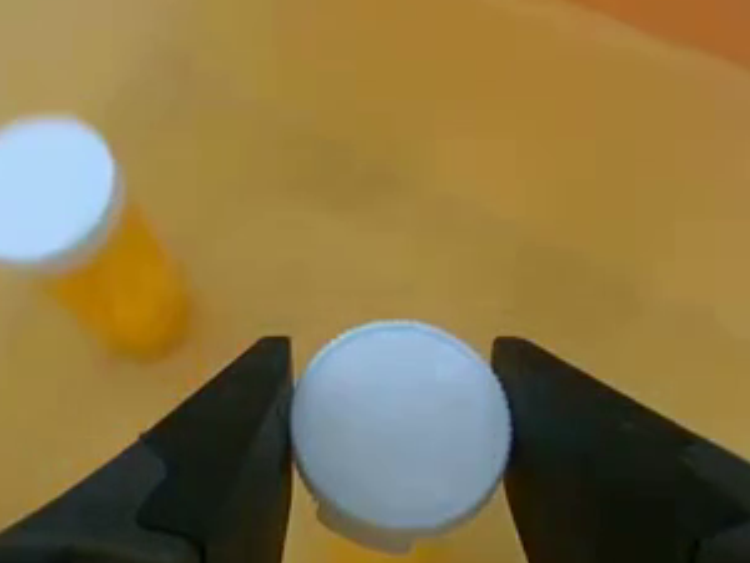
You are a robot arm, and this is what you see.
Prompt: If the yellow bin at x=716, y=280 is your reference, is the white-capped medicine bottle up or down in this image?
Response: Down.

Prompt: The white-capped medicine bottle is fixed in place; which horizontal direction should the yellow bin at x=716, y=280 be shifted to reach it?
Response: Left.

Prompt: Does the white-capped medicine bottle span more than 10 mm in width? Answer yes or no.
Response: Yes.

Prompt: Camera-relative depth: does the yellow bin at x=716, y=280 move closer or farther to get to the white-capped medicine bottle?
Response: Closer.

